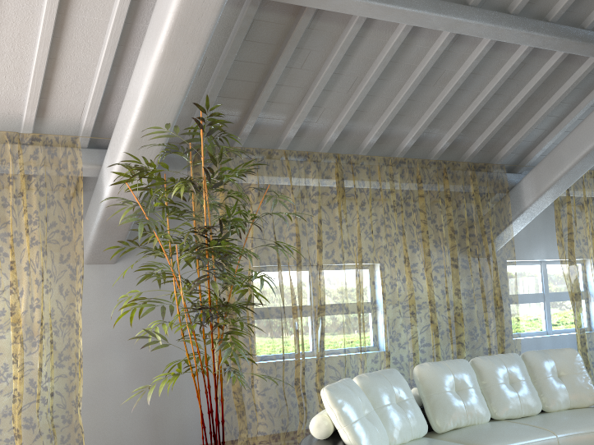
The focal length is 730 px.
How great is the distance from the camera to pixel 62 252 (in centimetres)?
1173

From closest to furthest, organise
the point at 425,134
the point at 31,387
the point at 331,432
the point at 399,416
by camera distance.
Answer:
the point at 331,432, the point at 399,416, the point at 425,134, the point at 31,387

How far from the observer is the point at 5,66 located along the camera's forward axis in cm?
503

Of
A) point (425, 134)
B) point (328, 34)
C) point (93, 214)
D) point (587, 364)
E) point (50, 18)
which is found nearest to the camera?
point (50, 18)

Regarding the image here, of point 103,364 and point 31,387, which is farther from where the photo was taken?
point 31,387

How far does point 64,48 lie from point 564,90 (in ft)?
14.9

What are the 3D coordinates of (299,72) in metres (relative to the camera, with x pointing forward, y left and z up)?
(5.81, -0.02, 1.20)

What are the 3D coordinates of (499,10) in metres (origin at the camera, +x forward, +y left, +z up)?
(5.75, -1.62, 1.70)

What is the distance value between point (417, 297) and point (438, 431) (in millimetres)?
7418

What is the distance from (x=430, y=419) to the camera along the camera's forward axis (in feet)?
14.6

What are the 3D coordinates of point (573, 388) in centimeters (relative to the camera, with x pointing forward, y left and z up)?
(502, -193, -116)

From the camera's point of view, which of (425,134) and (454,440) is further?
(425,134)

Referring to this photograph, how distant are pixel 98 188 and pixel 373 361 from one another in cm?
645

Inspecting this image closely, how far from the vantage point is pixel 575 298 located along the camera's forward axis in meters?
17.5

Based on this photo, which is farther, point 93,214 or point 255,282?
point 255,282

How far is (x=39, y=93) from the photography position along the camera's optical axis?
5.23 metres

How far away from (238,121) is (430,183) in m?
6.46

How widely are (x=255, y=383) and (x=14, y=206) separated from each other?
14.6ft

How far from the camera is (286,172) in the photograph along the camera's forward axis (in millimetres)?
11588

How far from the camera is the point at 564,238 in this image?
13528 mm

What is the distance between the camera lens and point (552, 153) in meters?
7.29

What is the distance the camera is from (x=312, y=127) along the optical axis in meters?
6.47

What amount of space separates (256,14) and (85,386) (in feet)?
11.2
